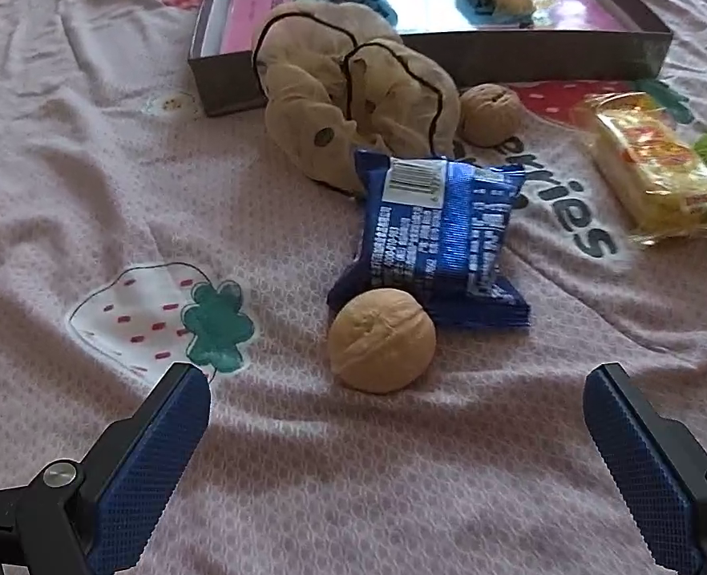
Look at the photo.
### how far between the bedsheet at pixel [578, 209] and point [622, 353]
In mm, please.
approximately 71 millimeters

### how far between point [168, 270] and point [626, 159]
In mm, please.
approximately 195 millimeters

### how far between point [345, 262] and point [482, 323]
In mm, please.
approximately 57 millimeters

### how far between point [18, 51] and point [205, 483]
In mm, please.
approximately 390 millimeters

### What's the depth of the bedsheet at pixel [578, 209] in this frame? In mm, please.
approximately 196 millimeters

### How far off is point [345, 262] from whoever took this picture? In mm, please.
approximately 189 millimeters

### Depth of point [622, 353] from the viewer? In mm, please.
approximately 154 millimeters

